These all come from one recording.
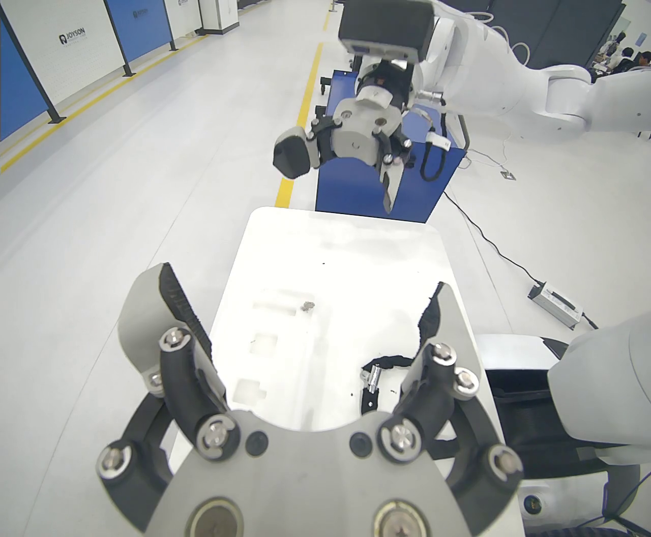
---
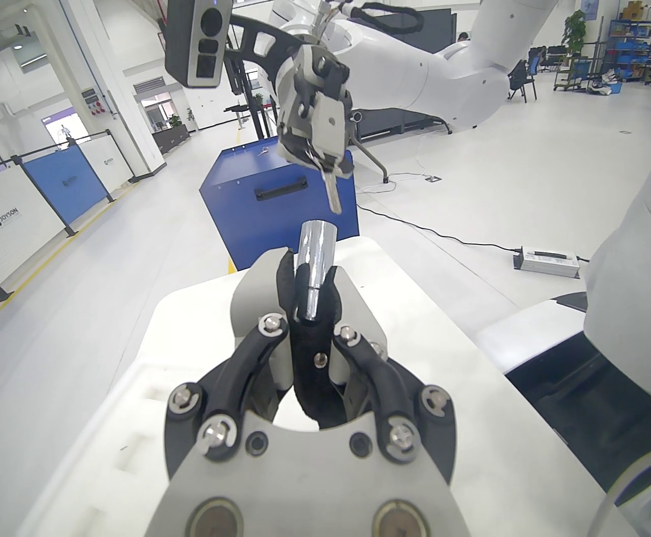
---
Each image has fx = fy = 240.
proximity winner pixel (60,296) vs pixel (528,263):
pixel (528,263)
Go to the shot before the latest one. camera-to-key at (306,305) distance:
531 mm
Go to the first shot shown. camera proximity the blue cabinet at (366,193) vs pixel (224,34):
the blue cabinet at (366,193)
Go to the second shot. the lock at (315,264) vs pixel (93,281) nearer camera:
the lock at (315,264)
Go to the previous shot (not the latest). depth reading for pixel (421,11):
151 mm
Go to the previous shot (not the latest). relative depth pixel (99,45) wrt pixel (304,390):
2115 mm
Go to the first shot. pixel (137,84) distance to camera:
2910 mm
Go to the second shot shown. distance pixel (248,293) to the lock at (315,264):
34 mm
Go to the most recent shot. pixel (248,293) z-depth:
94 mm
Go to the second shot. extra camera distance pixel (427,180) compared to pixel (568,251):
1090 mm
